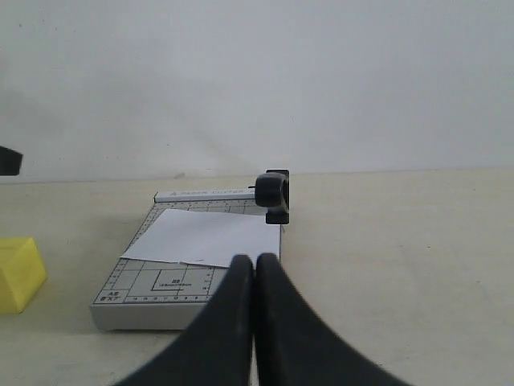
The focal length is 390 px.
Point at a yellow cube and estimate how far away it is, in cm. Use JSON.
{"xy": [22, 268], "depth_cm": 45.1}
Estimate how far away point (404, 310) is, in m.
0.40
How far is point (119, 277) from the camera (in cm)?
42.7
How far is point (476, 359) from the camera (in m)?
0.34
